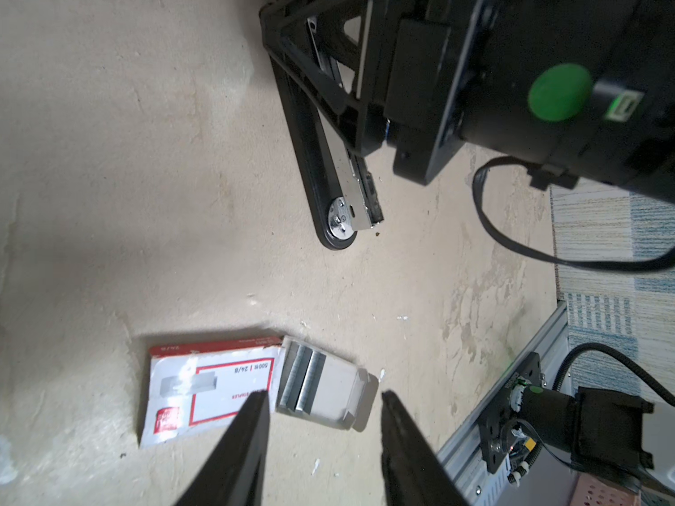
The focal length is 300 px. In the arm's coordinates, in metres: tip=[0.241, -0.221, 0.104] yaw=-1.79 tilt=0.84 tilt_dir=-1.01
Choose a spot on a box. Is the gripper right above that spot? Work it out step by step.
Box: pixel (203, 378)
Where the gripper would land: (224, 354)
Error right in the image ~ -0.009 m
Error up in the image ~ -0.010 m
Image right, in the arm's axes = (cos(yaw), sin(yaw)) = (cos(-1.79), sin(-1.79)) = (-0.217, -0.976)
Image up, in the arm's axes = (-sin(yaw), cos(yaw)) = (0.976, -0.217)
Move = error right * image right + error up * image up = -0.009 * (-0.217, -0.976) + (-0.010) * (0.976, -0.217) = (-0.008, 0.011) m
Goal = tip + move = (0.241, -0.221) + (-0.008, 0.011) = (0.233, -0.210) m
Length of the move = sqrt((-0.008)**2 + 0.011**2) = 0.014 m
Lined up (within 0.02 m)? 0.014 < 0.02, so yes
